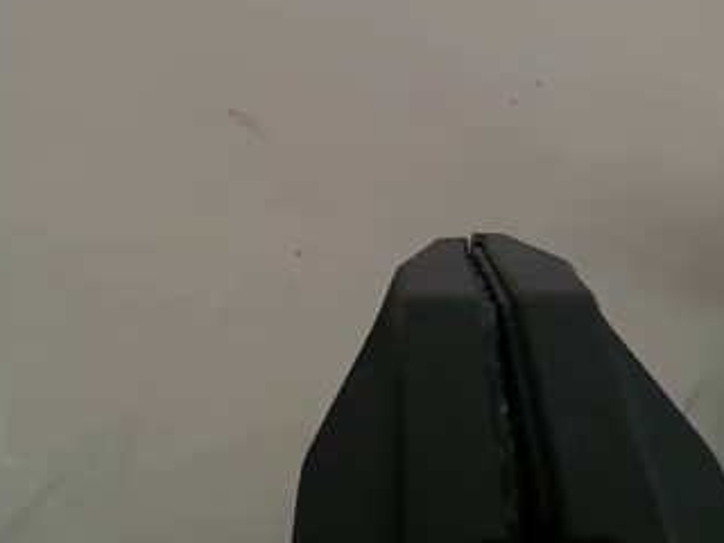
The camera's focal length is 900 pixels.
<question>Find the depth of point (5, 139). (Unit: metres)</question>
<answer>It's 0.225 m away.</answer>
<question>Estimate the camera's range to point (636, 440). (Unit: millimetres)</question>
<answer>Roughly 66 mm.</answer>
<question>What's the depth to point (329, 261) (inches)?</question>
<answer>I'd estimate 8.0 in.</answer>
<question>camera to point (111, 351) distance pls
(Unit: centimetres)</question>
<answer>Looks like 17.7 cm.</answer>
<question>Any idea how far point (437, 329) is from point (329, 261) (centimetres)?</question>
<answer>12.9 cm</answer>
